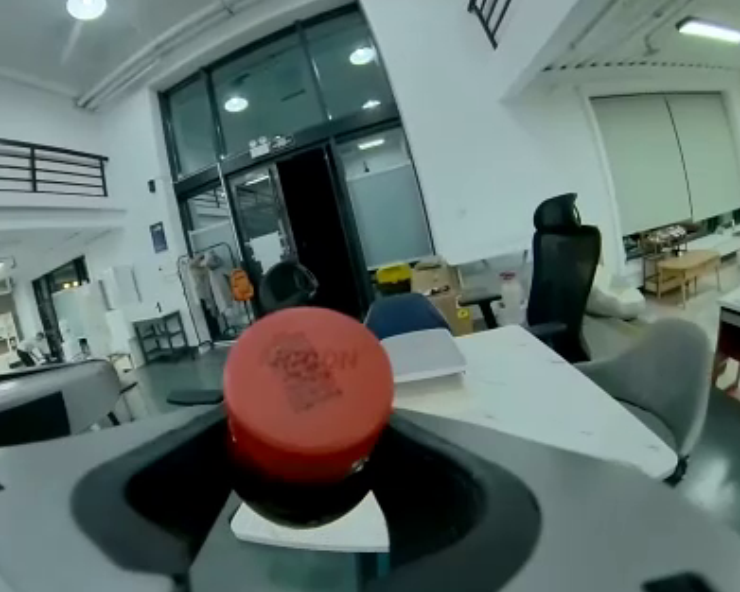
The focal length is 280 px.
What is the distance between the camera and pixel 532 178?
306.4cm

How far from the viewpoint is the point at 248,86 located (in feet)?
10.590

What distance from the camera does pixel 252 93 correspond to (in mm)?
3254

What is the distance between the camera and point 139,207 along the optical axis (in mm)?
3315

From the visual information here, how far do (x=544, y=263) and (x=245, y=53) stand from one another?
4.639 meters

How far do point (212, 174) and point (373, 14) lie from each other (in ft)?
10.191

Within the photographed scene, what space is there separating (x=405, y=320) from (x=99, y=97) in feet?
18.263

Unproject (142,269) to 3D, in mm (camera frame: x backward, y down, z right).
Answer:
(-3534, -355, -3476)

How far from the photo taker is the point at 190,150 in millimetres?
3477

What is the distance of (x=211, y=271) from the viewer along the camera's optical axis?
3.256 m

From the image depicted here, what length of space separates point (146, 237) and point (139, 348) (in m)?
1.744

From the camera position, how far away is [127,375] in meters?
3.122

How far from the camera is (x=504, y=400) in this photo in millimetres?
591

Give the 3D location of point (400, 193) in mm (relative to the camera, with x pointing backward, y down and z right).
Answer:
(-3456, -1257, 403)

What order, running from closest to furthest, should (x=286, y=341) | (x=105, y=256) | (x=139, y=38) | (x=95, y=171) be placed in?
(x=286, y=341)
(x=139, y=38)
(x=95, y=171)
(x=105, y=256)

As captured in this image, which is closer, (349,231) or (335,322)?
(335,322)

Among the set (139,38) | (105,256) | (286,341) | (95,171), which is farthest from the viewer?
(105,256)

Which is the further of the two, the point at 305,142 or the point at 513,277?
the point at 305,142

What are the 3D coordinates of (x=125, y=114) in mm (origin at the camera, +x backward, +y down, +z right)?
(-2969, -2910, -3794)

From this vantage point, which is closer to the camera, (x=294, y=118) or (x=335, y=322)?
(x=335, y=322)

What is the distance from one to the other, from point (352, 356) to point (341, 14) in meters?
4.832

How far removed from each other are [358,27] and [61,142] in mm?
4739

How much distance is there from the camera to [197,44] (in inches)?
106.37
